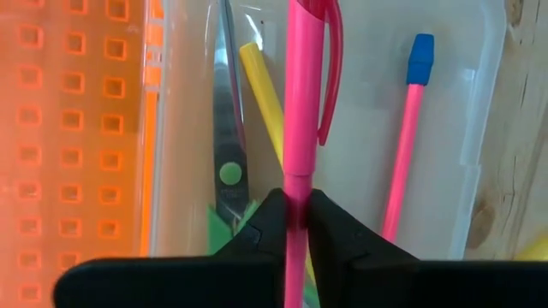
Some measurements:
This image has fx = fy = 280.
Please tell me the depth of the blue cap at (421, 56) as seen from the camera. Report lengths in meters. About 0.134 meters
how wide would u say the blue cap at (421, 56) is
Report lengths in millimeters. About 11 millimeters
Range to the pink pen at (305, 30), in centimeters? About 7.7 centimeters
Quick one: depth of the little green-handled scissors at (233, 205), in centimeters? About 13.2 centimeters
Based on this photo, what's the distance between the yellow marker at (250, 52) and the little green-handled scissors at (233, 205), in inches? About 2.8 inches
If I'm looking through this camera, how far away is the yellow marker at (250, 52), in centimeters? About 12.3 centimeters
